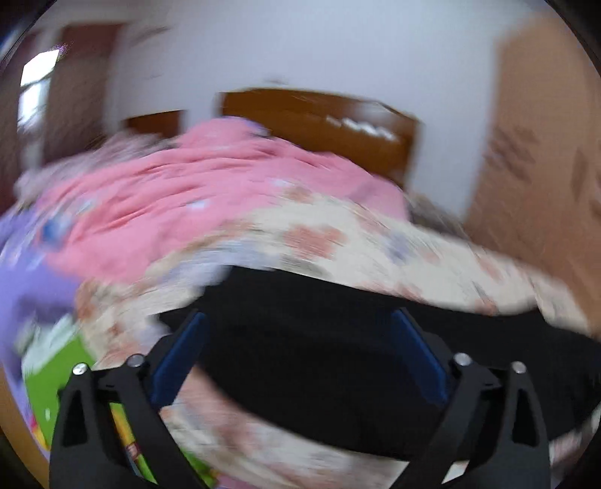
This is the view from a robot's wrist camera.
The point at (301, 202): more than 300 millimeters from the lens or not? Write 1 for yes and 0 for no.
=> 1
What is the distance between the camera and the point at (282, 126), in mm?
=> 1713
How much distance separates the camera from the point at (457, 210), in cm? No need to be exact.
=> 165
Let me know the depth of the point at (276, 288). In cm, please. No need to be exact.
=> 28
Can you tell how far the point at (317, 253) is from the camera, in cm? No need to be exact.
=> 40
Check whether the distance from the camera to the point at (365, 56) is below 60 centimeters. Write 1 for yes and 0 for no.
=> 0
